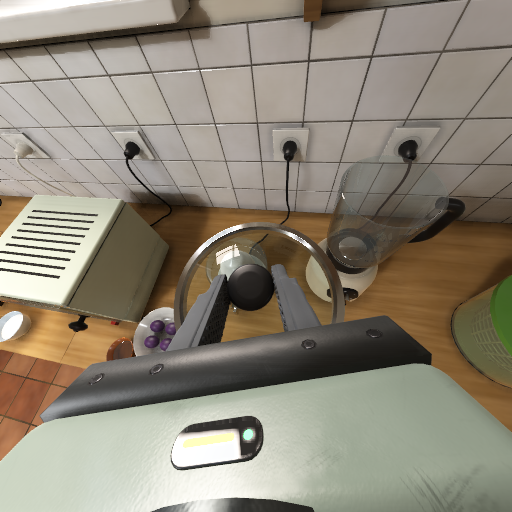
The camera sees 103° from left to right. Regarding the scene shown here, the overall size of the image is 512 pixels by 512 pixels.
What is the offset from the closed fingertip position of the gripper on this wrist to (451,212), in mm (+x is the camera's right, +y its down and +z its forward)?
(299, -89, 118)

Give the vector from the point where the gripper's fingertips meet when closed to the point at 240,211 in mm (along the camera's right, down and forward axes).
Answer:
(-54, -191, 570)

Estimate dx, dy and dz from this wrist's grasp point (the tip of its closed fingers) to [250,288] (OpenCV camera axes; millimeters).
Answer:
(0, 3, -18)

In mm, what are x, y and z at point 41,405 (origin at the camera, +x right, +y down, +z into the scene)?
(-1411, 983, 1318)

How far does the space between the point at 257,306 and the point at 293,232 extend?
0.11 meters

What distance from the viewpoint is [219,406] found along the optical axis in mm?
49

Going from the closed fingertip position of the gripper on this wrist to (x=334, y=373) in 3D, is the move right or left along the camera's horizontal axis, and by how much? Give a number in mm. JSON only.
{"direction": "right", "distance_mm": 26}

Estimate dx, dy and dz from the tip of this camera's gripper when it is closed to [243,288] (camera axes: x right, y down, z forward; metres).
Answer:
(-0.006, 0.003, -0.017)

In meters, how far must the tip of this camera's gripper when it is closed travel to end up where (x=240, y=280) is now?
0.02

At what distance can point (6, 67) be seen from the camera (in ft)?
1.46

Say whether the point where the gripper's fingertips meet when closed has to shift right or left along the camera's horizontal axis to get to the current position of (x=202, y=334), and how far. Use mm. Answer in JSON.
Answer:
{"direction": "left", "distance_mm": 22}

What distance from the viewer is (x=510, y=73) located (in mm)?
329

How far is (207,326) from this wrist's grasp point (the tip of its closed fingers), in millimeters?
80

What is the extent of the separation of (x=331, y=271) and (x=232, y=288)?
0.11m

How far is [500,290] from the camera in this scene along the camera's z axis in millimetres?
395

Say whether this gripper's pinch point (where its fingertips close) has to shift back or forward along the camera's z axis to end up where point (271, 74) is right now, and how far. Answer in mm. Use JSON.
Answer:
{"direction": "forward", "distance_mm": 196}

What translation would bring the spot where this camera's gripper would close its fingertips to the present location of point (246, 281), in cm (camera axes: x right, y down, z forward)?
(-0.3, -0.2, -1.5)

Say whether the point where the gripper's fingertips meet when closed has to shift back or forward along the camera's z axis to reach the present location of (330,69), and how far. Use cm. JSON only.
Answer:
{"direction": "forward", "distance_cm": 17.6}

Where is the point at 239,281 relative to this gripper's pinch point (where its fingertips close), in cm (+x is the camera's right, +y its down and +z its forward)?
(-0.9, -0.2, -1.4)

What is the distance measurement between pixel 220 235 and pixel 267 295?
0.357ft
